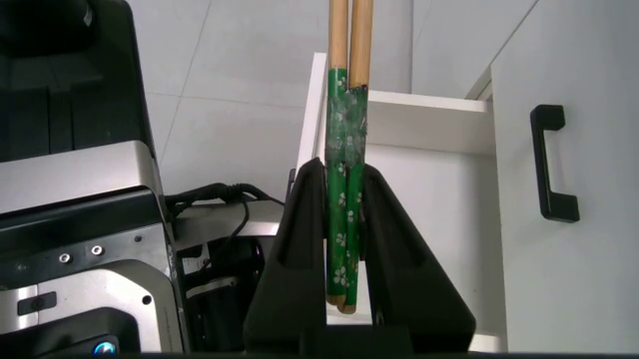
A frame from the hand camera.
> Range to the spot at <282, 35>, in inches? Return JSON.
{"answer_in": 44.2}
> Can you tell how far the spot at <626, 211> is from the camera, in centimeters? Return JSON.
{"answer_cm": 20.5}
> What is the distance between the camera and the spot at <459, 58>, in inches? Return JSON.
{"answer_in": 22.0}
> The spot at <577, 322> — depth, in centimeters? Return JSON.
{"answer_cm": 23.3}
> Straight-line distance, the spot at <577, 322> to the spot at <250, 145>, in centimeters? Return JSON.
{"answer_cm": 88.5}
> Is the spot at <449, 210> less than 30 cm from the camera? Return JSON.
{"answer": false}
